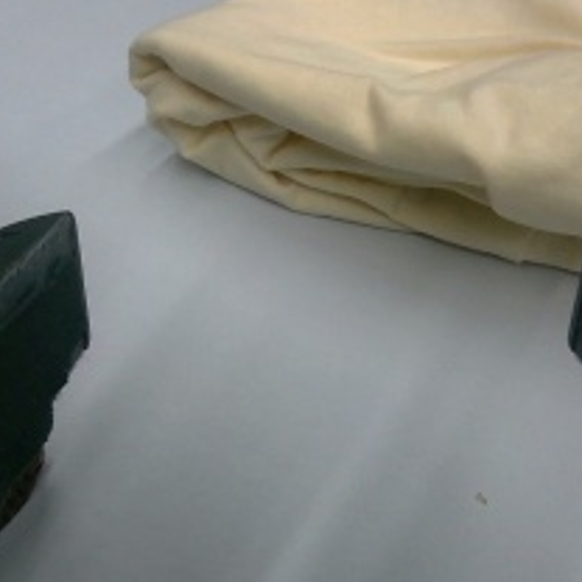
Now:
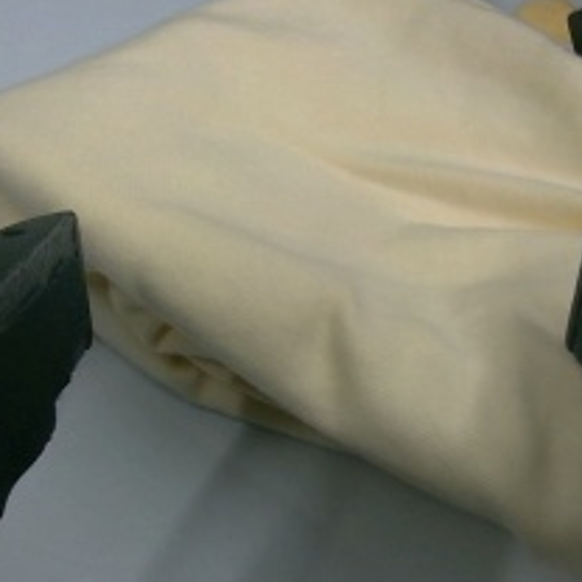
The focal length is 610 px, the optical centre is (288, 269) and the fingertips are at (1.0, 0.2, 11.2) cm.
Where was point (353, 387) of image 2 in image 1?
[386, 124]
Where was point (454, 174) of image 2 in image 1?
[450, 41]
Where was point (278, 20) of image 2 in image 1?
out of view
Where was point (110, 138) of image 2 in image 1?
[234, 34]
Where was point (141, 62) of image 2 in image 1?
[247, 2]
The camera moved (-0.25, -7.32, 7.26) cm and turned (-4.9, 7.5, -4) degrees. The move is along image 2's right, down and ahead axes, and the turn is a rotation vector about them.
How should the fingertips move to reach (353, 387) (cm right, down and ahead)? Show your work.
Same point in image 1: (386, 124)
Lens distortion: small
Without the rotation = (386, 124) rotated by (4.9, -7.5, 4) degrees = (318, 75)
Parallax in y = 75 − 387 = -312 px
Pixels from centre = 75 − 269 = -194 px
Depth = (focal length × move down − pixels from centre × move ahead) / parallax = (610 × (-7.32) − (-194) × 7.26) / (-312) = (-4465.2 − (-1408.44)) / (-312) = -3056.76 / (-312) = 9.8 cm
Right of the camera = (x − centre x) × depth / focal length = (353 − 288) × 9.8 / 610 = 1.0 cm
Down from the camera = (y − centre y) × depth / focal length = (387 − 269) × 9.8 / 610 = 1.9 cm
Offset = (right, down, depth) − fingertips = (1.0, 1.9, 9.8) − (1.0, 0.2, 11.2) = (0.0, 1.7, -1.4) cm
Would the fingertips close on that exact spot? maybe
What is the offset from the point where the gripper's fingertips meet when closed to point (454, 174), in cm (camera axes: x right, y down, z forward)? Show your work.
Same point in image 1: (450, 41)
Lens distortion: small
Without the rotation = (450, 41) rotated by (4.9, -7.5, 4) degrees = (388, -4)
Parallax in y = -4 − 174 = -178 px
Pixels from centre = -4 − 269 = -273 px
Depth = (focal length × move down − pixels from centre × move ahead) / parallax = (610 × (-7.32) − (-273) × 7.26) / (-178) = (-4465.2 − (-1981.98)) / (-178) = -2483.22 / (-178) = 14.0 cm
Right of the camera = (x − centre x) × depth / focal length = (454 − 288) × 14.0 / 610 = 3.8 cm
Down from the camera = (y − centre y) × depth / focal length = (174 − 269) × 14.0 / 610 = -2.2 cm
Offset = (right, down, depth) − fingertips = (3.8, -2.2, 14.0) − (1.0, 0.2, 11.2) = (2.8, -2.4, 2.8) cm
Would the fingertips close on that exact spot? no
